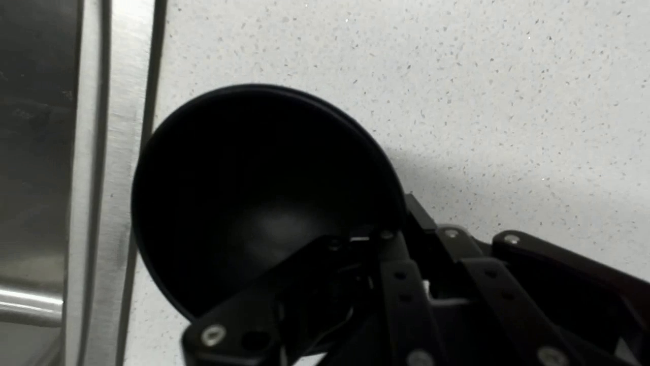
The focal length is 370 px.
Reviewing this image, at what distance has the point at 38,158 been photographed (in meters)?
0.310

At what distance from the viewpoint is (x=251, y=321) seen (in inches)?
3.55

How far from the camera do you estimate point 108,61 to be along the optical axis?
0.248 m

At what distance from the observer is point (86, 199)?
0.916 feet

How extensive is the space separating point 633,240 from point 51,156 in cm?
51.2

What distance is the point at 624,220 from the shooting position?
329mm

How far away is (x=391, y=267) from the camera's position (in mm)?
104

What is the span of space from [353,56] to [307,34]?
0.113 ft

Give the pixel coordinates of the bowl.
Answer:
(253, 178)

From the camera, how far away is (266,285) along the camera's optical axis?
10.2 centimetres

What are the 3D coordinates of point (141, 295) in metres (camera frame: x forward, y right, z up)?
(0.315, -0.158, -0.094)

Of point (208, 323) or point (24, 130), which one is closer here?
point (208, 323)

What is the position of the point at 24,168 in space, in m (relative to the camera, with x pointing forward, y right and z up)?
(0.315, -0.256, 0.013)

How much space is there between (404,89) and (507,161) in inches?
4.14

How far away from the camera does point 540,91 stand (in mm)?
281

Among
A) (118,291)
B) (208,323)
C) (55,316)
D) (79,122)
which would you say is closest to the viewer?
(208,323)
